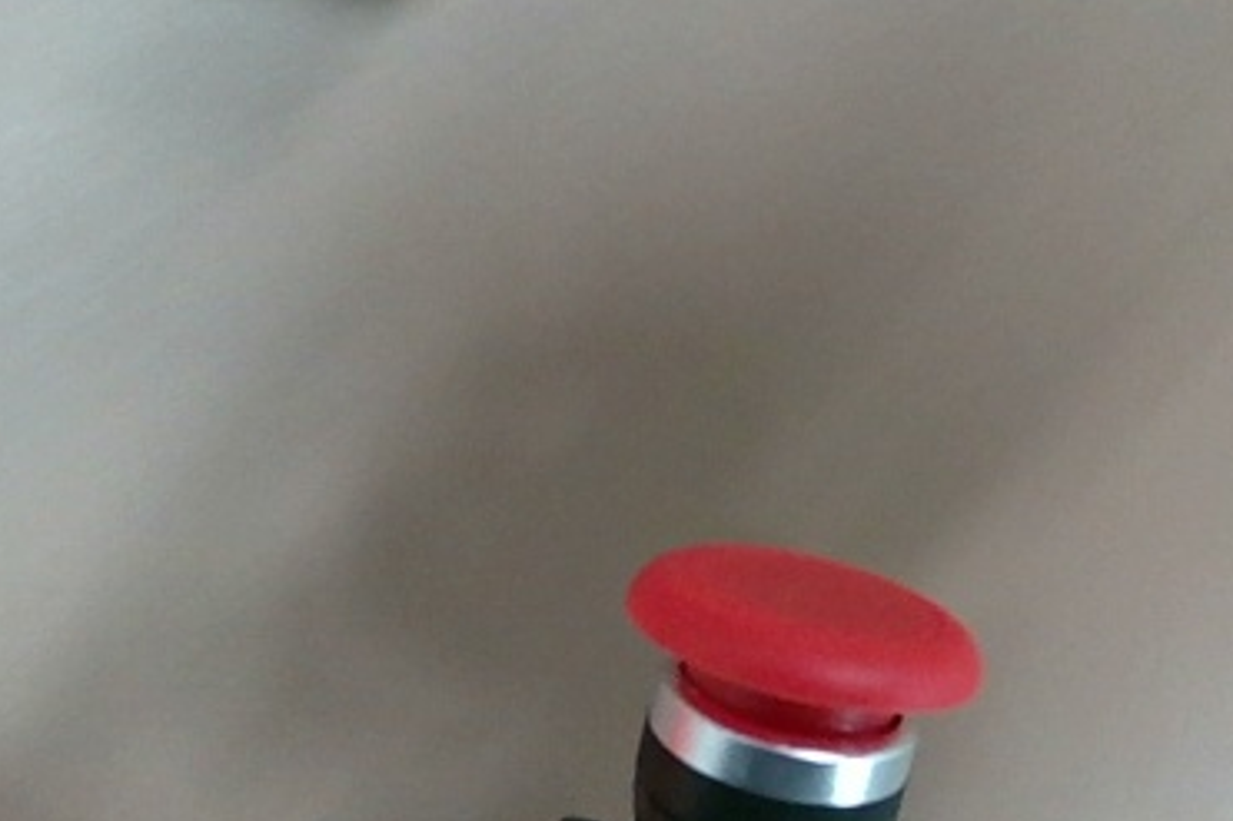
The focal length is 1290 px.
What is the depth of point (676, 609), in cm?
12.3
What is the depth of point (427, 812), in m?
0.219
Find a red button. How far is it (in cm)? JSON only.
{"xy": [766, 626], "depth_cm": 12.0}
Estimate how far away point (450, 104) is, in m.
0.190
